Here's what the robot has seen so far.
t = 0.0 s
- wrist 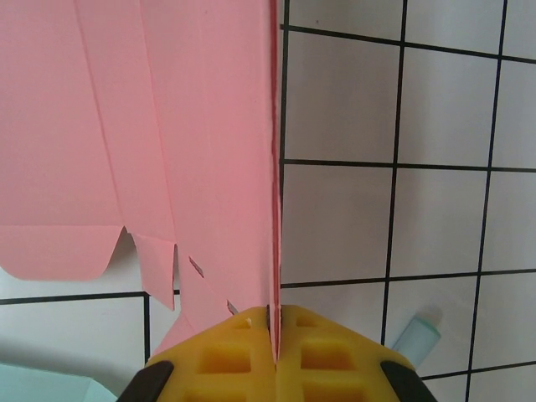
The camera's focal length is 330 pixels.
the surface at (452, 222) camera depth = 0.300 m
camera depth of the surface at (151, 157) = 0.184 m
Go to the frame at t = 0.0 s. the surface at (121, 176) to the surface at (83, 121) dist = 0.039 m
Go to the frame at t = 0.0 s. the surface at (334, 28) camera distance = 0.255 m
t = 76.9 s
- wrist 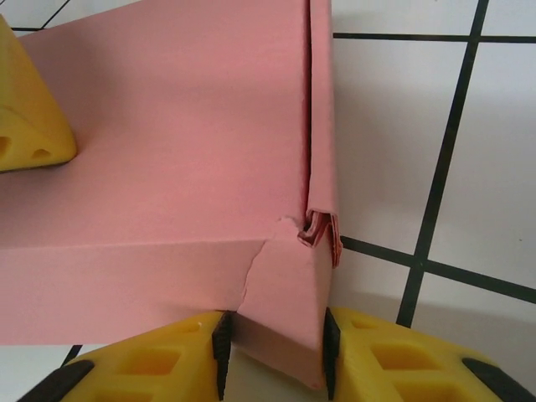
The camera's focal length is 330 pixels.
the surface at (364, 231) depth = 0.108 m
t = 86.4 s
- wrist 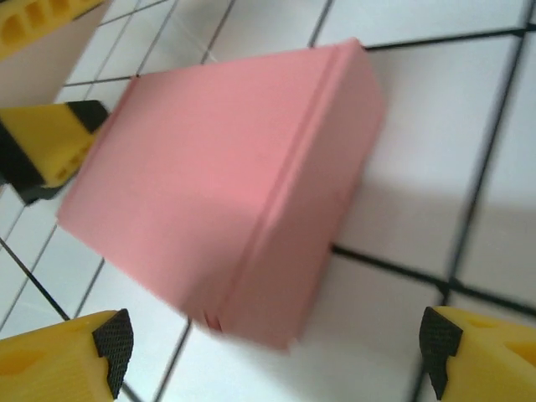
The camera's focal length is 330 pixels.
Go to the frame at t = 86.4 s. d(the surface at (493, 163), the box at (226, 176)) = 0.091 m
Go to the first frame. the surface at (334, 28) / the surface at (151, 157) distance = 0.176 m
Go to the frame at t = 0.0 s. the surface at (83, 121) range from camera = 0.195 m
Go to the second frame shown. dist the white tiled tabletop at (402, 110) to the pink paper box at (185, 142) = 0.086 m
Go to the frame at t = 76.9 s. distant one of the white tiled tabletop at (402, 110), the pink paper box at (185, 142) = the white tiled tabletop
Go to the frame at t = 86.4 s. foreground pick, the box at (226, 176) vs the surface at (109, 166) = the box at (226, 176)
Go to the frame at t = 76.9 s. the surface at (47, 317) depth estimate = 0.101 m
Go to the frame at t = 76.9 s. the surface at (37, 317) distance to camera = 0.102 m
